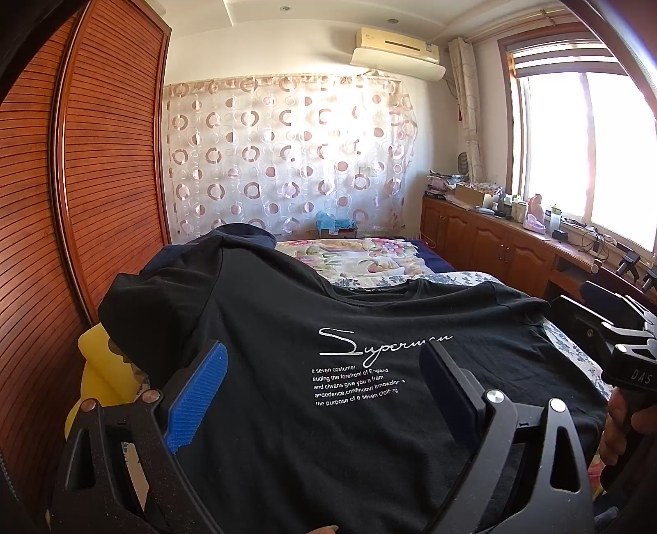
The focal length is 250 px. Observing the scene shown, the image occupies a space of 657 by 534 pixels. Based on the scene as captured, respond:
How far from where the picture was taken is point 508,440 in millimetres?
46

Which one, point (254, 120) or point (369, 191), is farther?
point (369, 191)

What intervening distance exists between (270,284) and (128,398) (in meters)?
0.32

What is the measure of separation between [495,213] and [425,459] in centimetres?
181.7

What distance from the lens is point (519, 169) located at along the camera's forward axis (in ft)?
4.46

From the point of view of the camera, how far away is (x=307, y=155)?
1.82 meters

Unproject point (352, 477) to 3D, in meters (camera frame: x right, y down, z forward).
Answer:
(0.023, 0.151, 0.147)

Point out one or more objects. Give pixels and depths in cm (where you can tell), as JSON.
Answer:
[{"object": "black T-shirt", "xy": [287, 328], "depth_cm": 27.4}, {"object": "wooden slatted wardrobe", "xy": [82, 164]}]

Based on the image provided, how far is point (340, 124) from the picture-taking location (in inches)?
68.77

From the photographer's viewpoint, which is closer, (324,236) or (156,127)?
(156,127)

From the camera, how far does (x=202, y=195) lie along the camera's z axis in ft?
5.98

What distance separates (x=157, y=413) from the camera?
62mm

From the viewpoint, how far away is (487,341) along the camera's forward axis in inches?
11.63

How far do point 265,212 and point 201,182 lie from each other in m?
0.60

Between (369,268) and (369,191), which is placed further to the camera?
(369,191)

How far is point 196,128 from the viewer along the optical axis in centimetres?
158.5

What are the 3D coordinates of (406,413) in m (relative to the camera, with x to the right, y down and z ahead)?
(0.081, 0.130, 0.210)

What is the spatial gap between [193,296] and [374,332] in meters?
0.23
